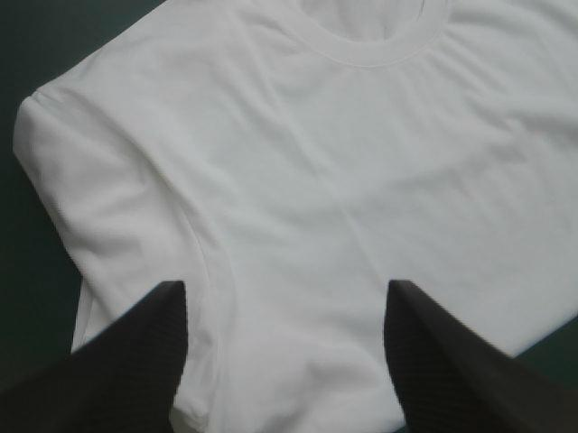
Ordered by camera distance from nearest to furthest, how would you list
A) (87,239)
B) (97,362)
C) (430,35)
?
(97,362) < (87,239) < (430,35)

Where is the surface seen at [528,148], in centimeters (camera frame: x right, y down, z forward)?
(18.7, -3.5, 34.6)

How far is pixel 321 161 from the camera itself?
0.314m

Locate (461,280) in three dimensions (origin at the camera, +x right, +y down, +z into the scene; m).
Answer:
(0.120, 0.059, 0.308)

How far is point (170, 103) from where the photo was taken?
0.288 m

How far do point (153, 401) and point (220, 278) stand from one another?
17.8cm

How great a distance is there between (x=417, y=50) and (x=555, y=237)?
17.5 cm

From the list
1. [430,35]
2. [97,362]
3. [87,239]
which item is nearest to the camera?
[97,362]

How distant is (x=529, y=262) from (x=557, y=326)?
0.046m

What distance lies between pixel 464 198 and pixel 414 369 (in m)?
0.250

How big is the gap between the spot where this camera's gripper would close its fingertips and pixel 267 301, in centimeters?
16.4

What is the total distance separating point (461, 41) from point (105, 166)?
0.938ft

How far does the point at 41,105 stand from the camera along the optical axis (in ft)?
0.890

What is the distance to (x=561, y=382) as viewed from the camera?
0.997ft

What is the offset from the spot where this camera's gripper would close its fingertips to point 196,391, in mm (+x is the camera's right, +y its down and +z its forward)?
(-46, 68, 106)

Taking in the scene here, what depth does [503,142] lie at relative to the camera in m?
0.343

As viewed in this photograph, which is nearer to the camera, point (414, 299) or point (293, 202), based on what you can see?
point (414, 299)

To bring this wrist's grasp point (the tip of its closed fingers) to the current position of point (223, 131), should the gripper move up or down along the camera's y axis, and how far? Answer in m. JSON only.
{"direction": "up", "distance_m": 0.074}

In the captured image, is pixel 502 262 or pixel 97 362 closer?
pixel 97 362

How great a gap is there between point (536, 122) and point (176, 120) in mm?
275

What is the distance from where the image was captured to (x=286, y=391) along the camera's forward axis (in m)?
0.261

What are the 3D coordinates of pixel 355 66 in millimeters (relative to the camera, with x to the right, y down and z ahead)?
(52, -96, 335)

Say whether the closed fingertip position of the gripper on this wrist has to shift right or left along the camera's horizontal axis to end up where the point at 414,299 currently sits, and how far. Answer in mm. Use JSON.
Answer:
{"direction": "right", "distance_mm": 28}

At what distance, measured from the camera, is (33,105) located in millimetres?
270

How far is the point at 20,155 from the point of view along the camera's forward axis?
0.273m

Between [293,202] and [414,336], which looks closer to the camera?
[414,336]

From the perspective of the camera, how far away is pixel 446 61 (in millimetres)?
354
